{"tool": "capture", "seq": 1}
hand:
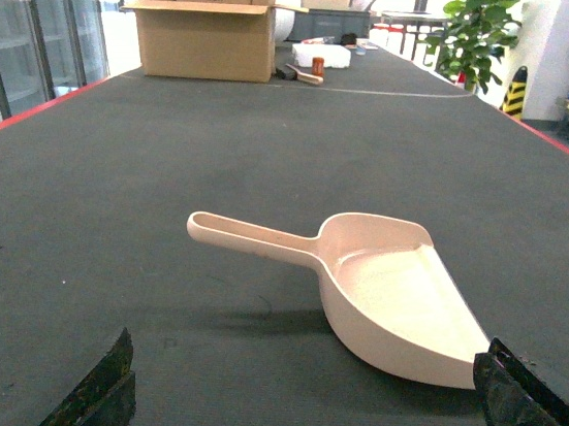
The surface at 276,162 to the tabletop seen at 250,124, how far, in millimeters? about 293 millimeters
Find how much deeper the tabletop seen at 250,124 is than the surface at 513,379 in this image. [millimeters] about 983 millimeters
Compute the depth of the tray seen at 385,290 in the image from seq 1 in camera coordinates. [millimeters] about 443 millimeters
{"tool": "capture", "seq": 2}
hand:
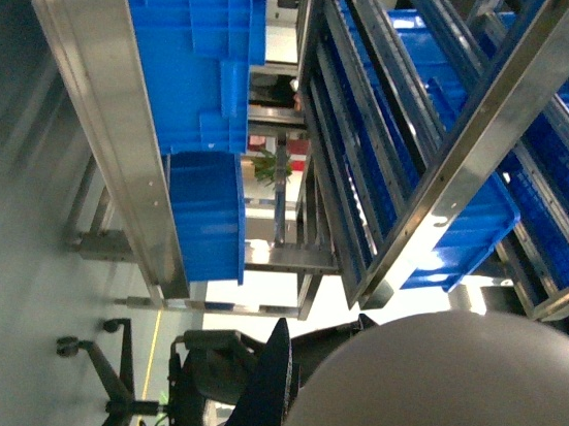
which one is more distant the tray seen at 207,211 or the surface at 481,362 the tray seen at 207,211
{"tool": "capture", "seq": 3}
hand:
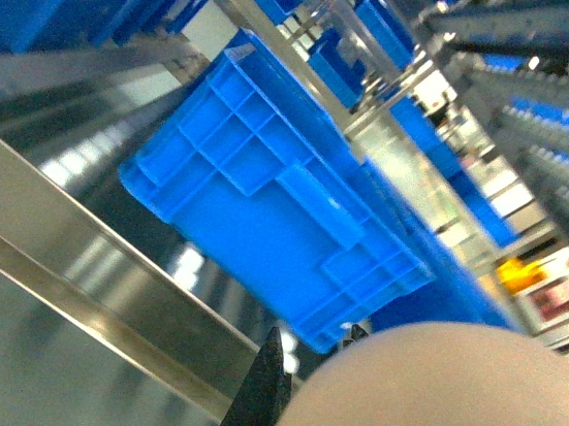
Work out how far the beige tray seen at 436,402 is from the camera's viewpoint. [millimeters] about 62 millimeters
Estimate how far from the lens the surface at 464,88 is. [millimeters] about 900 millimeters
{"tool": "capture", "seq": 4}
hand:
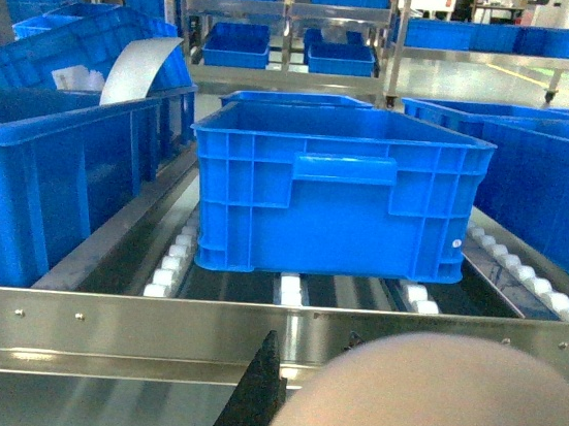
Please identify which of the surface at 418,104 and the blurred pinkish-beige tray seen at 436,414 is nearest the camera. the blurred pinkish-beige tray seen at 436,414
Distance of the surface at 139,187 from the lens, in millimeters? about 702 millimeters
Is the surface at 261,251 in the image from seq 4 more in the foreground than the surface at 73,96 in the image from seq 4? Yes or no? yes
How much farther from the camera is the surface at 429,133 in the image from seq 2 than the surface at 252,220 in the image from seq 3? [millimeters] 343 millimeters
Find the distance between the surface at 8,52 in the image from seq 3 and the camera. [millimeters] about 431 millimeters
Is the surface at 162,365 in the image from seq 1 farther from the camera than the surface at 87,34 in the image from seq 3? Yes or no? no
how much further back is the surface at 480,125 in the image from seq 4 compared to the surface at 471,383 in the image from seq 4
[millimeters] about 660 millimeters
